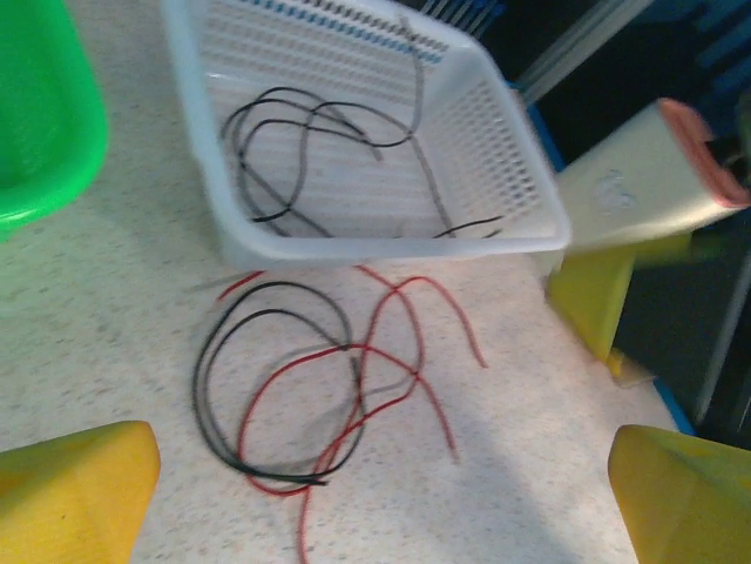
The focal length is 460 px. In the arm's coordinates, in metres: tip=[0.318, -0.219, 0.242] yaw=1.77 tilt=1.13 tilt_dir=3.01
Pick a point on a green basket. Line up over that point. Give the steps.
Green basket: pixel (53, 122)
Spot straight below the gripper: (152, 518)
Gap right in the picture ≈ -0.111 m
Gap up in the picture ≈ 0.177 m
Picture right, in the arm's axes = (cos(yaw), sin(yaw)) = (cos(1.77), sin(1.77)) = (-0.198, 0.980)
Picture up, in the arm's axes = (-sin(yaw), cos(yaw)) = (-0.980, -0.198)
Move = gap right * picture right + gap up * picture up = -0.111 * (-0.198, 0.980) + 0.177 * (-0.980, -0.198) = (-0.151, -0.144) m
New position = tip + move = (0.318, -0.219) + (-0.151, -0.144) = (0.167, -0.363) m
Length of the move = sqrt((-0.151)^2 + (-0.144)^2) = 0.209 m
Lined up already (within 0.02 m)? 0.209 >= 0.02, so no
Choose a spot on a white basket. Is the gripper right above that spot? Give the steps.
White basket: pixel (343, 49)
Spot straight below the gripper: (152, 518)
Gap right in the picture ≈ 0.058 m
Gap up in the picture ≈ 0.404 m
Picture right, in the arm's axes = (cos(yaw), sin(yaw)) = (cos(1.77), sin(1.77)) = (-0.198, 0.980)
Picture up, in the arm's axes = (-sin(yaw), cos(yaw)) = (-0.980, -0.198)
Move = gap right * picture right + gap up * picture up = 0.058 * (-0.198, 0.980) + 0.404 * (-0.980, -0.198) = (-0.407, -0.023) m
New position = tip + move = (0.318, -0.219) + (-0.407, -0.023) = (-0.089, -0.242) m
Length of the move = sqrt((-0.407)^2 + (-0.023)^2) = 0.408 m
Lined up (within 0.02 m)? 0.408 >= 0.02, so no
